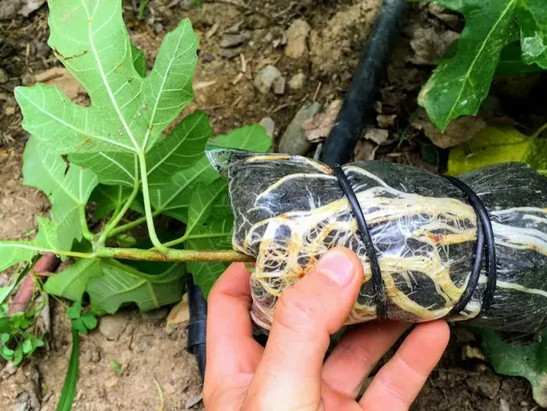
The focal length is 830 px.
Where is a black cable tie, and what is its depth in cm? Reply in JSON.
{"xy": [367, 241], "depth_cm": 30.5}
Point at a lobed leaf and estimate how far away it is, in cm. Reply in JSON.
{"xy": [117, 285], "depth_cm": 39.9}
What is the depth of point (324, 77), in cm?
45.6
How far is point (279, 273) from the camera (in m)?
0.308
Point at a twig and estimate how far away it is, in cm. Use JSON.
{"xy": [174, 255], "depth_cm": 32.2}
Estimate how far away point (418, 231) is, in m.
0.310
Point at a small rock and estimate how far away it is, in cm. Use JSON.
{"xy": [297, 131], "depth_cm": 44.1}
